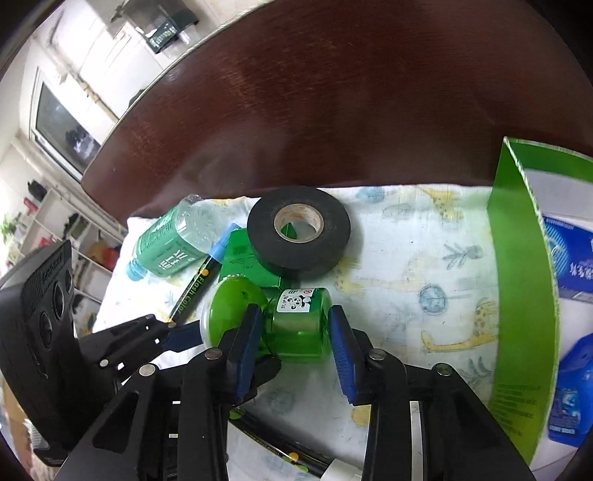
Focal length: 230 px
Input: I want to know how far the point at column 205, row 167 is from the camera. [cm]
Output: 19.0 centimeters
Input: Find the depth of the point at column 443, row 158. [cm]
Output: 11.9 centimeters
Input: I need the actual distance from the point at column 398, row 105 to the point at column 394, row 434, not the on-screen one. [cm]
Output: 14.8 centimeters
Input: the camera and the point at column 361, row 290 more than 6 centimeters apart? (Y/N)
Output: Y
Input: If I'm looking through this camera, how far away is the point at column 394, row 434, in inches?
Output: 1.6 inches
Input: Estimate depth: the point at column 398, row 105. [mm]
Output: 101 millimeters
